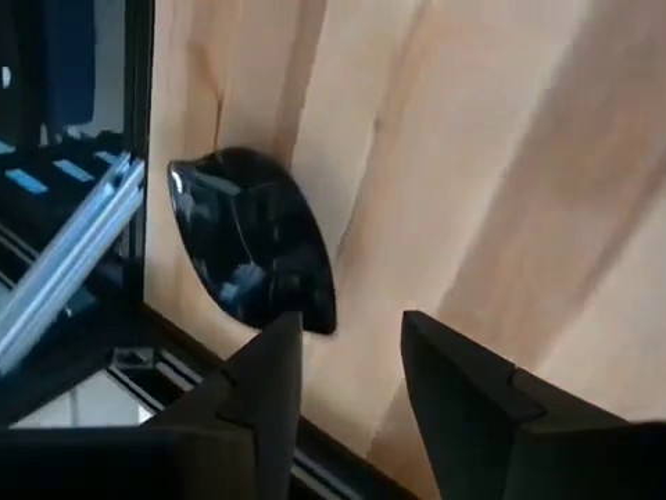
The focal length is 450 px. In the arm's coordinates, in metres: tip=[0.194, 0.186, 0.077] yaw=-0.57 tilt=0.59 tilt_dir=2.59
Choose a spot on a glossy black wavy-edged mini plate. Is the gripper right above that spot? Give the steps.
Glossy black wavy-edged mini plate: pixel (246, 222)
Going straight down, the gripper lands at: (468, 228)
Gap right in the picture ≈ -0.089 m
Gap up in the picture ≈ -0.005 m
Picture right, in the arm's axes = (cos(yaw), sin(yaw)) = (cos(-0.57), sin(-0.57)) = (0.842, -0.540)
Picture up, in the arm's axes = (-sin(yaw), cos(yaw)) = (0.540, 0.842)
Move = gap right × picture right + gap up × picture up = -0.089 × (0.842, -0.540) + (-0.005) × (0.540, 0.842) = (-0.078, 0.044) m
Goal = tip + move = (0.194, 0.186) + (-0.078, 0.044) = (0.116, 0.230) m
Distance to move = √((-0.078)² + 0.044²) = 0.090 m
Lined up (within 0.02 m)? 0.090 ≥ 0.02, so no
